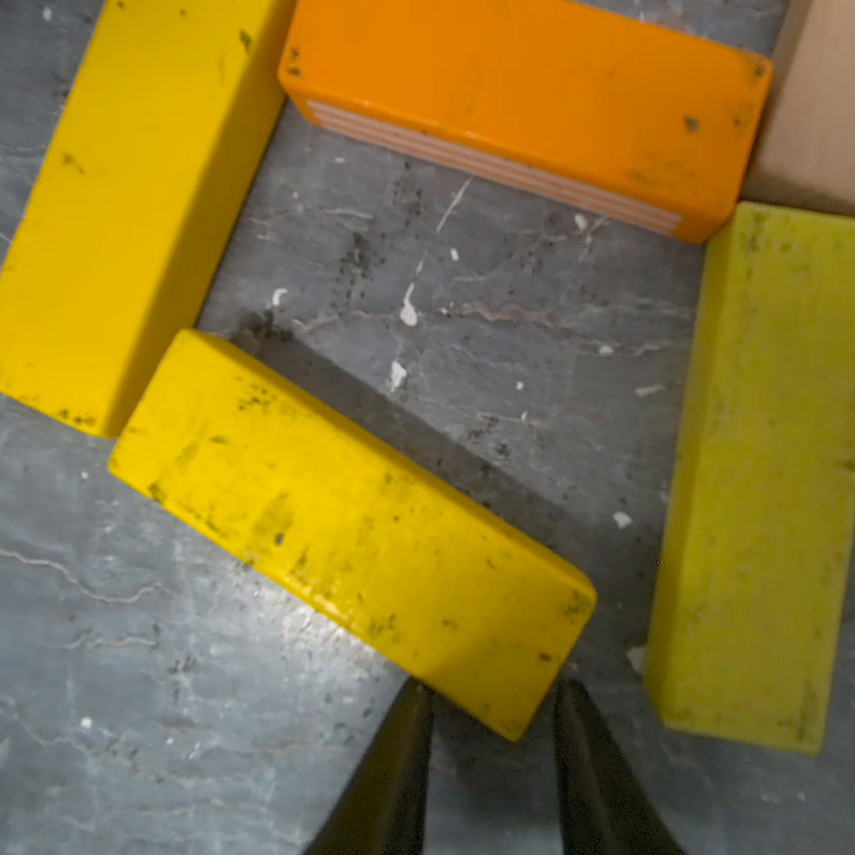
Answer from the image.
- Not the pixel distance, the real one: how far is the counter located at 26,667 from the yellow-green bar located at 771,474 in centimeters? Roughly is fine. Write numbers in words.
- sixteen centimetres
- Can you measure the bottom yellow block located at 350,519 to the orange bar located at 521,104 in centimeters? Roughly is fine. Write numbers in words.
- eight centimetres
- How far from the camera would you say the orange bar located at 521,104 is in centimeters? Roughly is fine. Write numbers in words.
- nine centimetres
